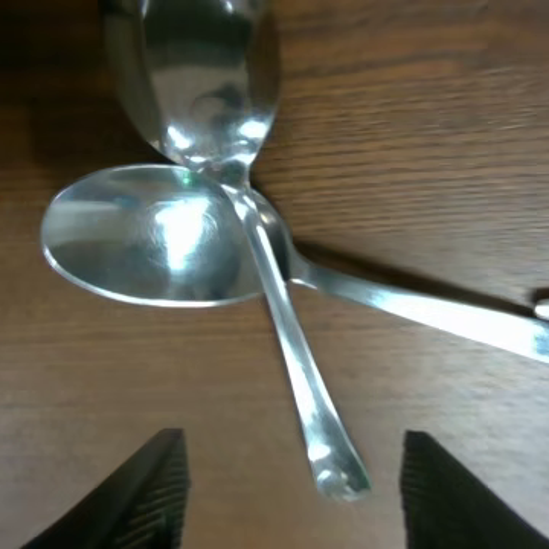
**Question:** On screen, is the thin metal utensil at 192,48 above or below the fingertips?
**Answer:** In the picture, the thin metal utensil at 192,48 is above the fingertips.

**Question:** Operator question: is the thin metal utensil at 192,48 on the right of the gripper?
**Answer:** No

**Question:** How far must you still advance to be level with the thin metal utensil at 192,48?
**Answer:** Around 2.0 in to go.

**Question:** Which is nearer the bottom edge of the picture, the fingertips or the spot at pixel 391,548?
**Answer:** The spot at pixel 391,548 is nearer the bottom of the picture than the fingertips.

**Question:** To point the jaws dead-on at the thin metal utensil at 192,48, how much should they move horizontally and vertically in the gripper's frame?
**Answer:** Shift 0.9 in left and 2.8 in up.

